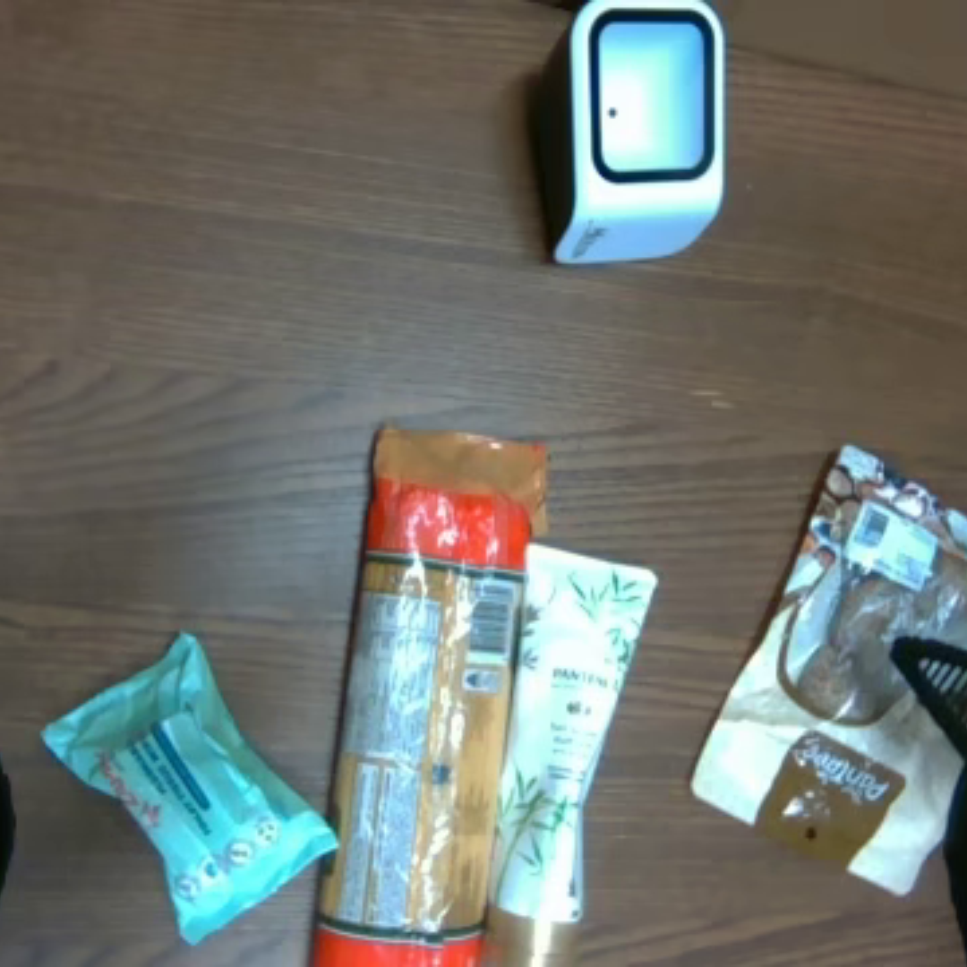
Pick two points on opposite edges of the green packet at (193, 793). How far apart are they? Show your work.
Real size ≈ 12.5 cm
Edge pixels: (116, 684), (265, 895)
Size in pixels = √((265 - 116)² + (895 - 684)²) = 258 px
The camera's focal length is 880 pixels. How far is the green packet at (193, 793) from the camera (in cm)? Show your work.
Distance = focal length × real size / size in pixels = 880 × 12.5 / 258 = 42.6 cm
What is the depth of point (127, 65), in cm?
47.3
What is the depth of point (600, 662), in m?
0.472
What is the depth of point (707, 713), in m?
0.514
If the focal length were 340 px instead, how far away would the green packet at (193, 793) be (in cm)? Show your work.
Distance = focal length × real size / size in pixels = 340 × 12.5 / 258 = 16.5 cm
